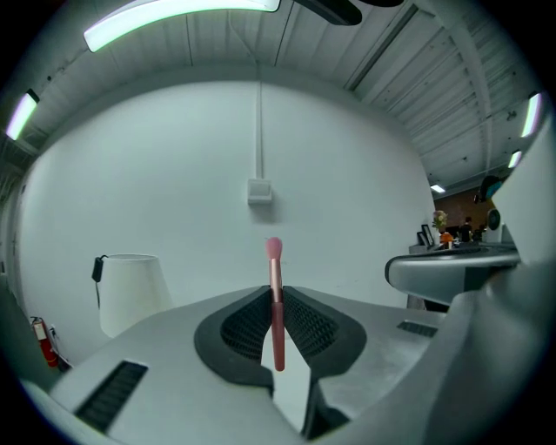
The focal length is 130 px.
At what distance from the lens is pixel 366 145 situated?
72.6cm

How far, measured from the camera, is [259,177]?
49.4 centimetres

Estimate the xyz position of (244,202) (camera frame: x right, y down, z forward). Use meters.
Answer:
(-0.125, -0.074, 0.472)

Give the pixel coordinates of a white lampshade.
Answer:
(129,293)

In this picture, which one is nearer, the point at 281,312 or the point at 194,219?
the point at 281,312

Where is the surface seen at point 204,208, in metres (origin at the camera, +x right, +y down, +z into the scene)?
(-0.263, -0.050, 0.436)

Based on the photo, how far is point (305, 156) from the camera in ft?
1.883

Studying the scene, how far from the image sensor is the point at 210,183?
0.455m

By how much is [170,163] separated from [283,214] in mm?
516

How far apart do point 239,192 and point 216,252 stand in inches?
9.06

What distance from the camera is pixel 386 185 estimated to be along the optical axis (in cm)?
70.7

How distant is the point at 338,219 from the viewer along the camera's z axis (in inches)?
21.93

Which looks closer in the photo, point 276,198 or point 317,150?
point 276,198

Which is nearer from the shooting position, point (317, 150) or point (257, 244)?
point (257, 244)

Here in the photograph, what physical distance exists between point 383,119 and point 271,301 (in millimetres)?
1821

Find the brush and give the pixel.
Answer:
[277,261]

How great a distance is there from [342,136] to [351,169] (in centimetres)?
24.4

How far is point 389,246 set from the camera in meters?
0.626

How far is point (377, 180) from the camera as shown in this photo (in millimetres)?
683
